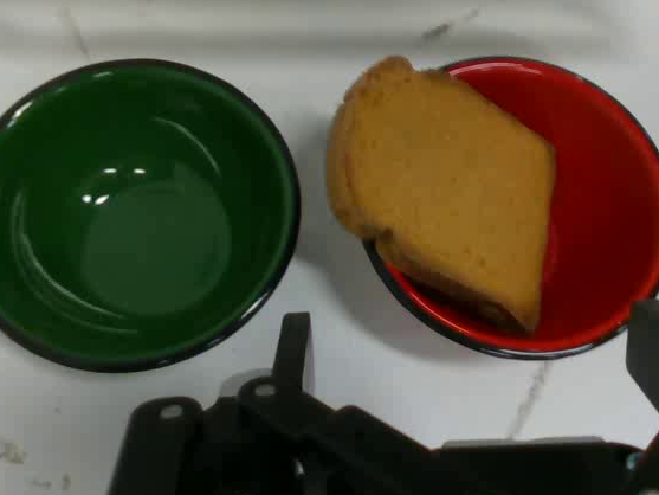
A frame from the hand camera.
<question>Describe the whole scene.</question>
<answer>Two dark-rimmed bowls, one green and one red, sit side by side on a white, slightly marked surface. The green bowl is empty, while a slice of what looks like bread or cake rests in the red one and sticks out over its rim. Black gripper parts are visible along the bottom of the view.</answer>
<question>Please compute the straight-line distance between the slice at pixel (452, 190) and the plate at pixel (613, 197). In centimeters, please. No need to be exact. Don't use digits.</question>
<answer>Nine centimetres.</answer>
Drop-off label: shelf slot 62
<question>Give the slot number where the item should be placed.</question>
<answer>Slot 62</answer>
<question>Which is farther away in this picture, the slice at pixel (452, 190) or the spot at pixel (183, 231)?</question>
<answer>The spot at pixel (183, 231).</answer>
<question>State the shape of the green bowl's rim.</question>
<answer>The green bowl's rim is round.</answer>
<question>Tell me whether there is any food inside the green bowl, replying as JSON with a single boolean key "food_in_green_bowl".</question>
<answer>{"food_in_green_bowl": false}</answer>
